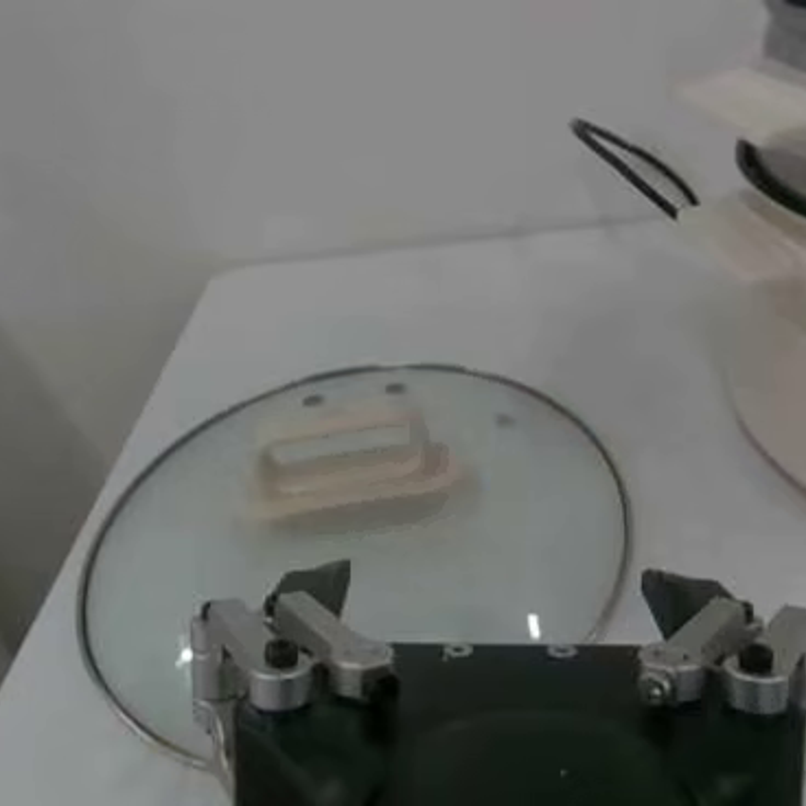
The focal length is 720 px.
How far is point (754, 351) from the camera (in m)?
0.39
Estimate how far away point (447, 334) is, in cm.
53.2
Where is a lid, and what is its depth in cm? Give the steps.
Location: (419, 471)
Edge pixels: (79, 624), (608, 459)
Apparent span = √((608 - 79)² + (624 - 459)²) = 554 px
Physical span ≈ 28.5 cm
Distance = focal length · physical span / apparent span = 720 · 28.5 / 554 = 37.0 cm
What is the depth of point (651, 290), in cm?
55.5
